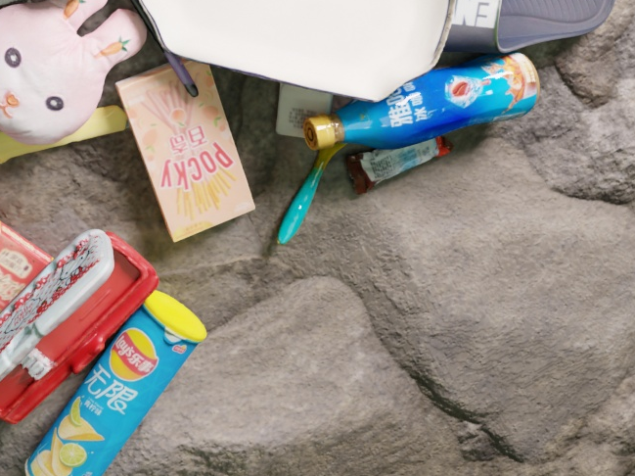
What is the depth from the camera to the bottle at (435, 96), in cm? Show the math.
Edge pixels: (304, 138), (538, 76)
Physical size parallel to the image plane ≈ 21.8 cm
Apparent size = √((538 - 304)² + (138 - 76)²) = 242 px
Focal length ≈ 900 px
Distance = focal length × physical size / apparent size = 900 × 21.8 / 242 = 81.1 cm
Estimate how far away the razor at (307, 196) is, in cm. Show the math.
Edge pixels: (334, 144), (279, 243)
Physical size parallel to the image plane ≈ 10.6 cm
Apparent size = √((334 - 279)² + (243 - 144)²) = 113 px
Distance = focal length × physical size / apparent size = 900 × 10.6 / 113 = 84.4 cm
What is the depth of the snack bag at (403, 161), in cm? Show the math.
Edge pixels: (351, 182), (446, 137)
Physical size parallel to the image plane ≈ 10.0 cm
Apparent size = √((446 - 351)² + (182 - 137)²) = 105 px
Distance = focal length × physical size / apparent size = 900 × 10.0 / 105 = 85.7 cm
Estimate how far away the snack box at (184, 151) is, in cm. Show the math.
Edge pixels: (159, 66), (216, 225)
Physical size parallel to the image plane ≈ 15.3 cm
Apparent size = √((216 - 159)² + (225 - 66)²) = 169 px
Distance = focal length × physical size / apparent size = 900 × 15.3 / 169 = 81.5 cm
